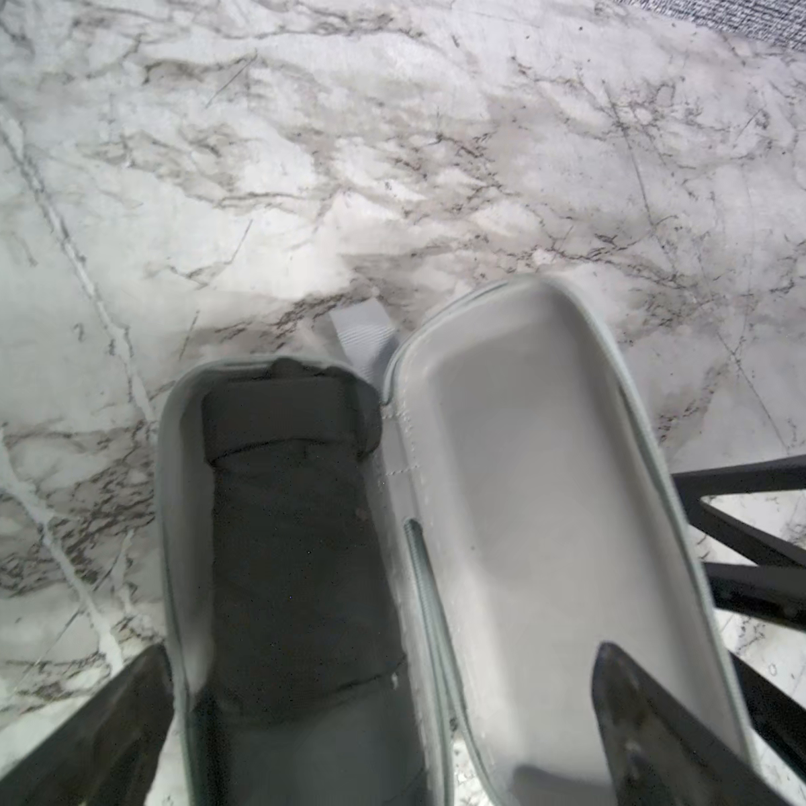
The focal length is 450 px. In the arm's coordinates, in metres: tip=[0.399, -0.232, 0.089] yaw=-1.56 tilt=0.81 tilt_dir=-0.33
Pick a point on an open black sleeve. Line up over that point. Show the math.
Open black sleeve: pixel (174, 531)
Going straight down, the gripper lands at: (299, 614)
Offset right in the picture ≈ -0.046 m
Offset up in the picture ≈ 0.028 m
Picture right, in the arm's axes = (cos(yaw), sin(yaw)) = (cos(-1.56), sin(-1.56)) = (0.011, -1.000)
Picture up, in the arm's axes = (-sin(yaw), cos(yaw)) = (1.000, 0.011)
Move = offset right × picture right + offset up × picture up = -0.046 × (0.011, -1.000) + 0.028 × (1.000, 0.011) = (0.027, 0.046) m
Goal = tip + move = (0.399, -0.232) + (0.027, 0.046) = (0.426, -0.186) m
Distance to move = √(0.027² + 0.046²) = 0.053 m
Already lined up (within 0.02 m)? 0.053 ≥ 0.02, so no
